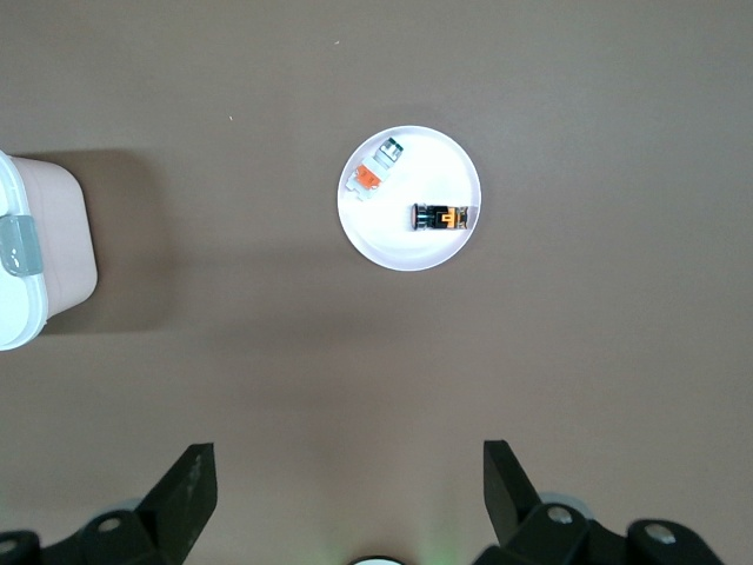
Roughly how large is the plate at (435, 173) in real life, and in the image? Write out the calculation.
Physical span ≈ 18.4 cm
Opposite edges: (409, 126), (409, 270)
Apparent span = 270 - 126 = 144 px
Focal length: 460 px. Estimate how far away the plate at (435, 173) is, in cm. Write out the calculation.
Distance from the camera = focal length * physical span / apparent span = 460 * 18.4 / 144 = 58.8 cm
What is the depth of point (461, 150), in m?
0.572
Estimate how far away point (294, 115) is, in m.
0.591
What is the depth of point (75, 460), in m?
0.719
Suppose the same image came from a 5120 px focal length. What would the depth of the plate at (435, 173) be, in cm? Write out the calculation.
Distance from the camera = focal length * physical span / apparent span = 5120 * 18.4 / 144 = 654.2 cm
